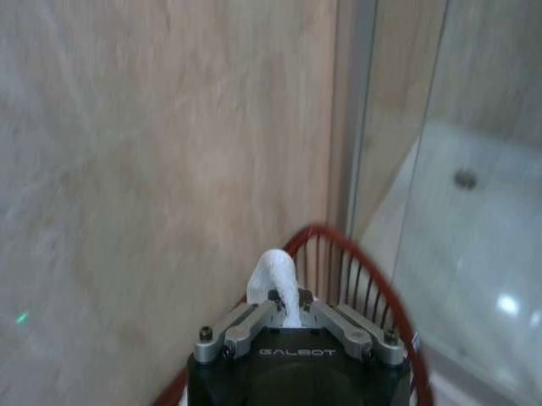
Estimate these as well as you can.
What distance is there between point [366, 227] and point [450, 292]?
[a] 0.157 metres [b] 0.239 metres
[a] 0.157 metres
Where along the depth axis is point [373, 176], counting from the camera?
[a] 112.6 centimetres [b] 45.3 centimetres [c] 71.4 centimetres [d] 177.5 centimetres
[b] 45.3 centimetres
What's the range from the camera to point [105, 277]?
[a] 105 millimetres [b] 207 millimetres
[b] 207 millimetres
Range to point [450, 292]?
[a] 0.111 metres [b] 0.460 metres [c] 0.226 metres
[b] 0.460 metres
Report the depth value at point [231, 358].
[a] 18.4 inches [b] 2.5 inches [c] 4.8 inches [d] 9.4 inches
[c] 4.8 inches
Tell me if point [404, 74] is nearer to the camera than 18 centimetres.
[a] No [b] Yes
[a] No
